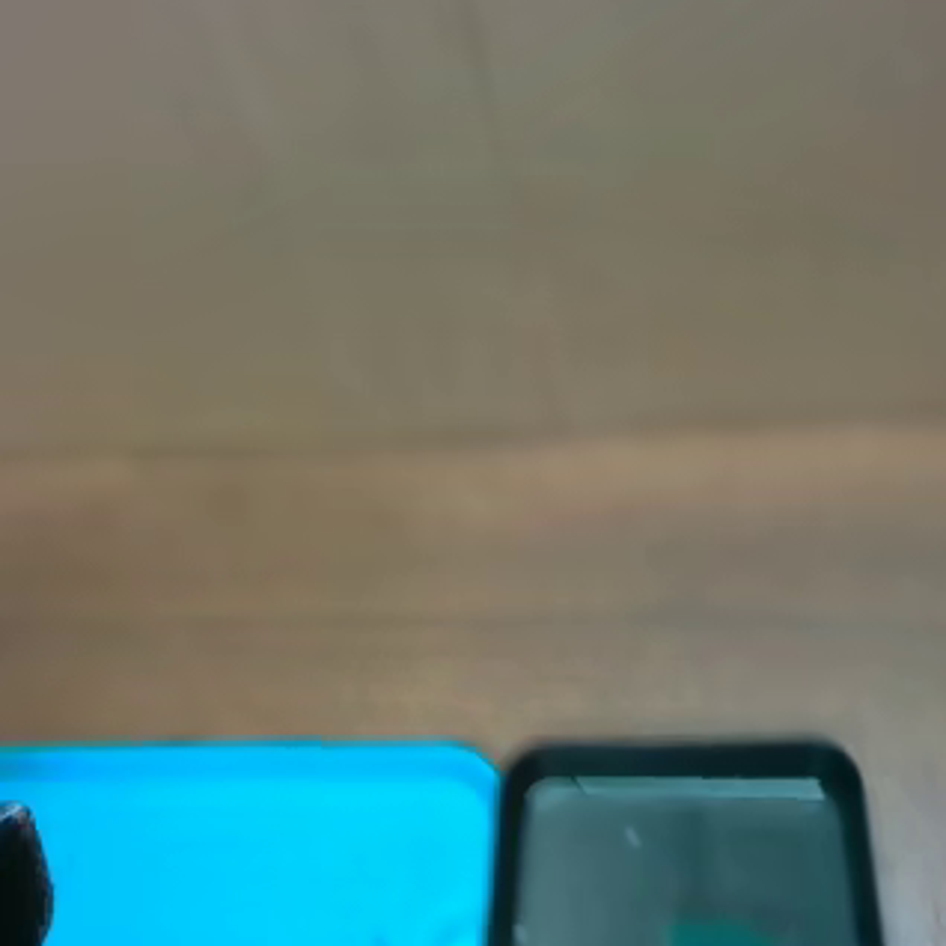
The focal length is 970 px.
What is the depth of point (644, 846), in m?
0.518
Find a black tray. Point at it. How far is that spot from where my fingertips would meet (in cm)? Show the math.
Where the fingertips would meet: at (501, 859), depth ≈ 9.5 cm
Black tray: at (513, 911), depth ≈ 51.1 cm
Ahead = object depth − fingertip depth = 51.1 − 9.5 = 41.6 cm
Right of the fingertips ≈ 0.5 cm
Down from the fingertips ≈ 18.2 cm
Distance = √(ahead² + right² + down²) = √(41.6² + 0.5² + 18.2²) = 45.4 cm
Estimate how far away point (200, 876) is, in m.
0.565
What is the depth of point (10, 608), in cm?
75.0
